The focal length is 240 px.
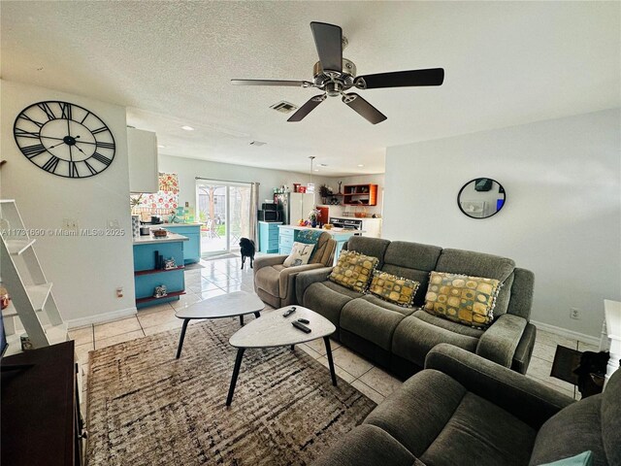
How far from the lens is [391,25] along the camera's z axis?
145cm

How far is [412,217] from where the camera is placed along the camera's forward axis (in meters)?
4.06

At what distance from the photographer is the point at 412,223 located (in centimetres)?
406

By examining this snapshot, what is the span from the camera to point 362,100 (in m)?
1.77

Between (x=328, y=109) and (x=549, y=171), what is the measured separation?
2.71 metres

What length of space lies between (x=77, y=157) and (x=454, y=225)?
15.7 feet

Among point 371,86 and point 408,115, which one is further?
point 408,115

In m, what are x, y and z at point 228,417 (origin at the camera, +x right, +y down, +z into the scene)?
(-0.54, 1.23, 1.61)

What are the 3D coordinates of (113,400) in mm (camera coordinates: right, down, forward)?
(-1406, 1192, 1723)

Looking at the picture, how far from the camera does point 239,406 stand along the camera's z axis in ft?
5.57

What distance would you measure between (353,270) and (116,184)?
9.57 ft

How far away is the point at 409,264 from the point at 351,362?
1.15 meters

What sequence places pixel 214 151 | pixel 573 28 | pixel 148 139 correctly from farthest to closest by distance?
1. pixel 214 151
2. pixel 148 139
3. pixel 573 28

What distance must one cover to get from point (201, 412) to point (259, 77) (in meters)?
2.62

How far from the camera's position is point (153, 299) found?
3.28m

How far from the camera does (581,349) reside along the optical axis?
2.54 metres

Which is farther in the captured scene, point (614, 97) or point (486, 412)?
point (614, 97)

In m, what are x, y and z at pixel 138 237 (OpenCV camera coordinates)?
(-2.48, 0.06, 3.48)

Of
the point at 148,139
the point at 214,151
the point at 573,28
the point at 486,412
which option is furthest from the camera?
the point at 214,151

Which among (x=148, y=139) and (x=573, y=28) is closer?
(x=573, y=28)

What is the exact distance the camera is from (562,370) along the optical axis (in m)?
2.19

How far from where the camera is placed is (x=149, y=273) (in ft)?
10.7

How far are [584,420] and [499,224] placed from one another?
294 cm
